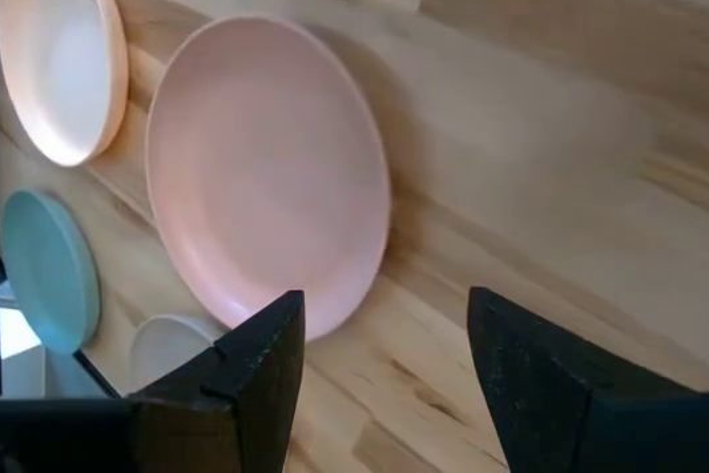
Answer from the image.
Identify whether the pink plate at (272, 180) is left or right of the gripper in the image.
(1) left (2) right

(1) left

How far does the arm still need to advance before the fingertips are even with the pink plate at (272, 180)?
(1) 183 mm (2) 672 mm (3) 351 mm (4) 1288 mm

(1) 183 mm

